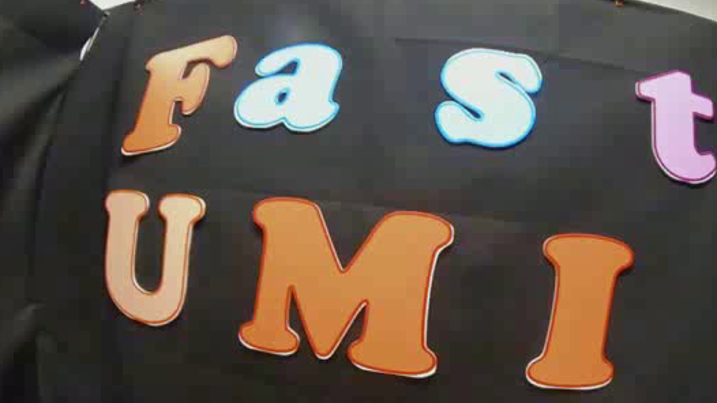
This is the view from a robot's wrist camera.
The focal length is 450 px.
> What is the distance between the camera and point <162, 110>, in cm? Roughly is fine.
88 cm
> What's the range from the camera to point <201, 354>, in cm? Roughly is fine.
74 cm
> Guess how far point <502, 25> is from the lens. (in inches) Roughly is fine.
32 in
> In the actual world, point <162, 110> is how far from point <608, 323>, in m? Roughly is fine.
1.00 m
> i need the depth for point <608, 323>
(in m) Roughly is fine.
0.61 m
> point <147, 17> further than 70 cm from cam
yes
